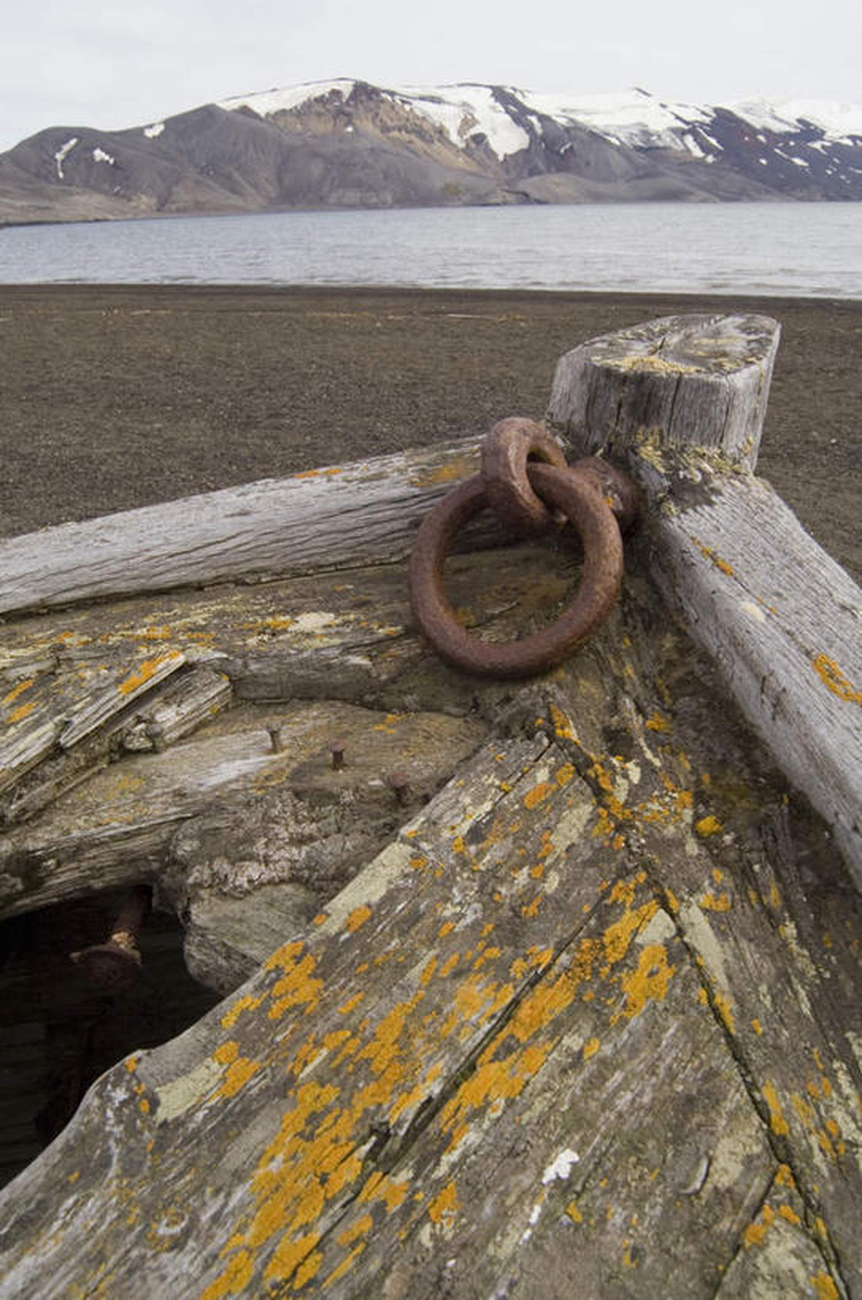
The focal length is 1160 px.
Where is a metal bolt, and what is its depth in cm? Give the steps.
Pixel: (118, 945)
Endpoints: (99, 986), (148, 886)
Apparent size = √((148 − 99)² + (986 − 886)²) = 111 px
Real size ≈ 7.0 cm
Depth = focal length × real size ÷ apparent size = 1160 × 7.0 ÷ 111 = 73.2 cm
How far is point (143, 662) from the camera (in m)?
0.80
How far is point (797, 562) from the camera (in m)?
0.77
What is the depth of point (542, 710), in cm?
70.9
